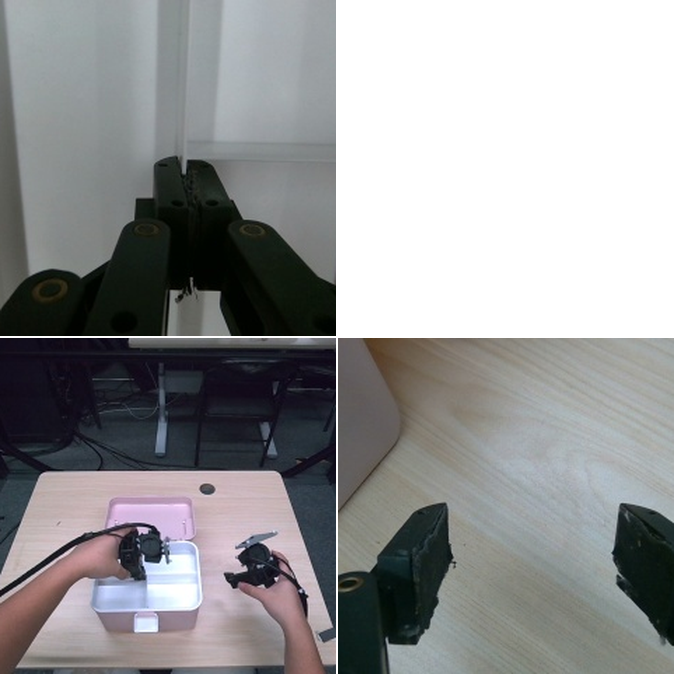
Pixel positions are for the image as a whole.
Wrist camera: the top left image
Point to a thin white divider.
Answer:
(185, 90)

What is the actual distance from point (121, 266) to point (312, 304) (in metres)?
0.035

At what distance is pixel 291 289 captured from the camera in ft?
0.183

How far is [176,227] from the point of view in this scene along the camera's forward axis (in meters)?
0.079

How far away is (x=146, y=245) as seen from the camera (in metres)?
0.066

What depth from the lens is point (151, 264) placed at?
0.199 feet

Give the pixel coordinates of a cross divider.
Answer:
[307,153]

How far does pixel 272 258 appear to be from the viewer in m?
0.064

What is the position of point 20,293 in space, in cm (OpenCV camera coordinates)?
(-2.7, 2.3, 5.4)

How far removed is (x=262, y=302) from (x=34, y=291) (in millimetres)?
42

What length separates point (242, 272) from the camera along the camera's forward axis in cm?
6.5

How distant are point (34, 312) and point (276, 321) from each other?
1.62 inches

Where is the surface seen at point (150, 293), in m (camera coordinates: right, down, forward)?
(-0.003, 0.022, 0.053)

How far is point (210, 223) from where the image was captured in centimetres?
7.8

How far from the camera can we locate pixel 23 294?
54 millimetres
